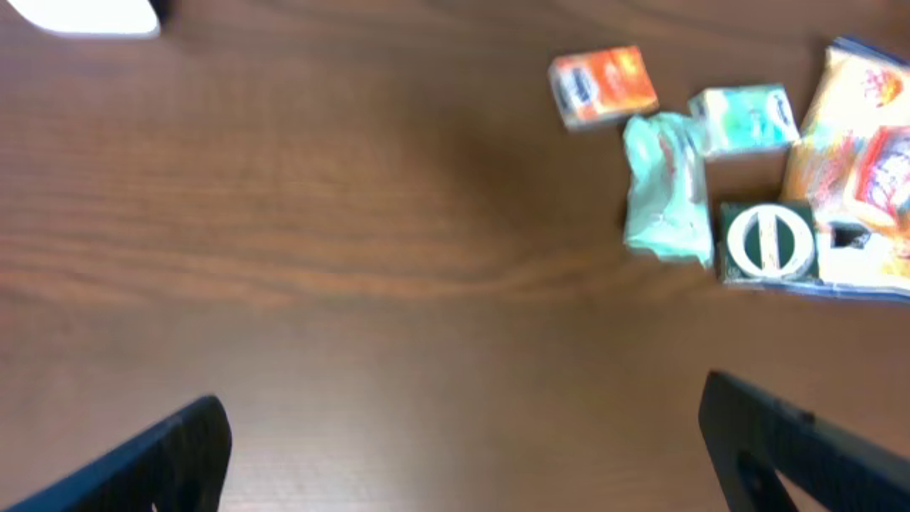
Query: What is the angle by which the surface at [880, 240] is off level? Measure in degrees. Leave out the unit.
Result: 19
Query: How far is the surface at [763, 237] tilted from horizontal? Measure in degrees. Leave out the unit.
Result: 17
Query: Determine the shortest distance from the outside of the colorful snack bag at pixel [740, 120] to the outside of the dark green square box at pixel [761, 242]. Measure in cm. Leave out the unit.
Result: 3.9
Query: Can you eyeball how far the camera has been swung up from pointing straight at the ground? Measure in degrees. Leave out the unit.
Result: 12
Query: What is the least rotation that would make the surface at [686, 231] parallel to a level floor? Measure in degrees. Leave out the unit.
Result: 24
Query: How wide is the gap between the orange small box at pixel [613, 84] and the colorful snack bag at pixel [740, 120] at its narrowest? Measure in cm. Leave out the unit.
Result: 4.1
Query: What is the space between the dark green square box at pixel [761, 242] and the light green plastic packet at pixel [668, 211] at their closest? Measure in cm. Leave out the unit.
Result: 0.9
